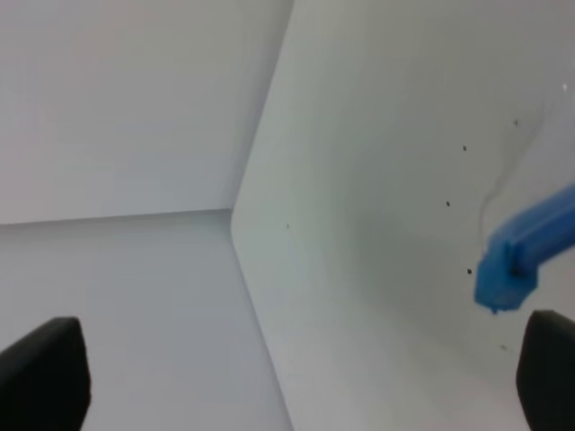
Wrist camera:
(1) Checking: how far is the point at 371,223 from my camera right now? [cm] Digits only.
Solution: 38.0
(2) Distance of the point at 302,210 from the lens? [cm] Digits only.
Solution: 47.8
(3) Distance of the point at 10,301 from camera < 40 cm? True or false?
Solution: False
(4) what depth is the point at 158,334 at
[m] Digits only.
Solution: 0.569
